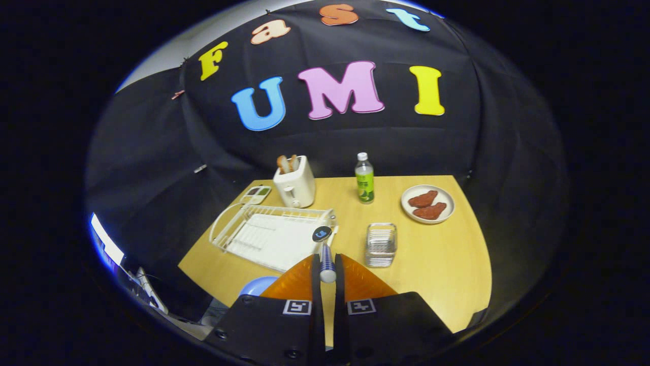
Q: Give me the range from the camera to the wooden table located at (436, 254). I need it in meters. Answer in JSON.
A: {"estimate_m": 0.362}
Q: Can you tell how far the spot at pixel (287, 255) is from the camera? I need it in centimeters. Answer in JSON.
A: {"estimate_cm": 45.6}
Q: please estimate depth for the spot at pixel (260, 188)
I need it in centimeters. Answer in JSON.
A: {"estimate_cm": 84.5}
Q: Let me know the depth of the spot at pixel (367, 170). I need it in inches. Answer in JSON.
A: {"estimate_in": 20.9}
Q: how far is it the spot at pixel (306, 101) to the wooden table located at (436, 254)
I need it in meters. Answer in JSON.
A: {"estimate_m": 0.834}
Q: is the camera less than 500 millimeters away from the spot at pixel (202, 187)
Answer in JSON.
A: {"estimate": false}
